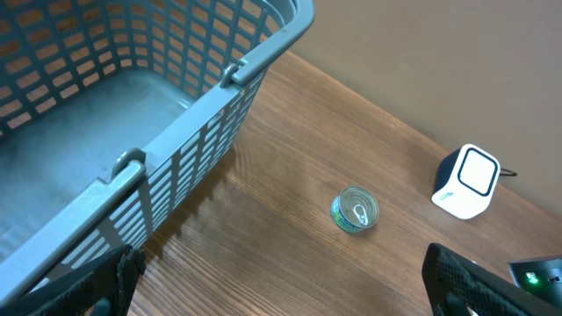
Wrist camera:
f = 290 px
In this image, is the can located at (354, 204) narrower than 4 centimeters?
No
camera to the can located at (354, 204) distance pls
[centimeters]
48 centimeters
